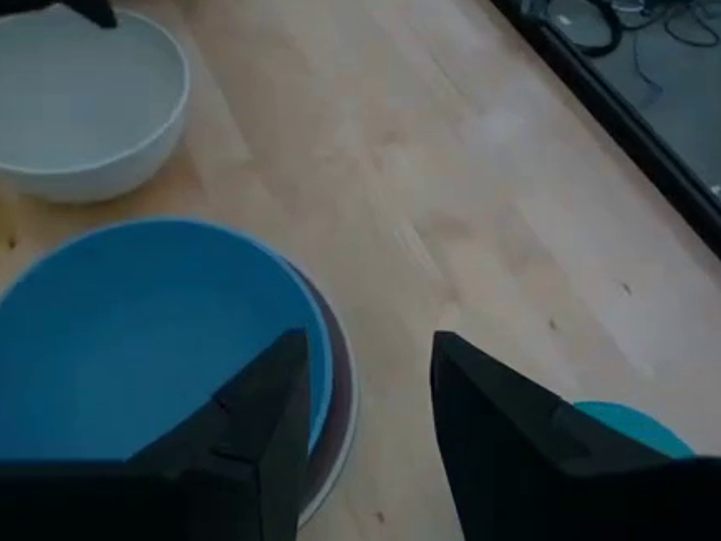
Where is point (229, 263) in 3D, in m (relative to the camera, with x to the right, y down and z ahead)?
(-0.069, -0.004, 0.276)

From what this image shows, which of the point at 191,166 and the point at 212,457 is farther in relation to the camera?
the point at 191,166

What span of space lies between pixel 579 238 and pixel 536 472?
39.6 centimetres

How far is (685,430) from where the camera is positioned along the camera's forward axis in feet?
1.200

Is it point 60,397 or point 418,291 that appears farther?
point 418,291

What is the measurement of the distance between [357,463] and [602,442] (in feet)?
0.882

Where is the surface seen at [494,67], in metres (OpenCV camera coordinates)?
(0.124, -0.190, 0.511)

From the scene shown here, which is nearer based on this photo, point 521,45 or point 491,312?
point 491,312

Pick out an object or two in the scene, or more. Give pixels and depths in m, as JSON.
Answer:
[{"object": "blue bowl", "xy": [136, 354], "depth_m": 0.270}]

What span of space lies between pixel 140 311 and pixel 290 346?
20.3 centimetres

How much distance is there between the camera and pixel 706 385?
385 millimetres

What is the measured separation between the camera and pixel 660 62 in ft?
5.939

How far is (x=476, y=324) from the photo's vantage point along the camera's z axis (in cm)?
37.5

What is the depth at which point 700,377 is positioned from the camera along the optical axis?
38.7cm

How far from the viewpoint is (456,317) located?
0.374m

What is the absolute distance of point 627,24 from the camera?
6.167 feet

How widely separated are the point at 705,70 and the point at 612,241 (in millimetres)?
1783

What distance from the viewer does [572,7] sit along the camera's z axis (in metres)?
1.858
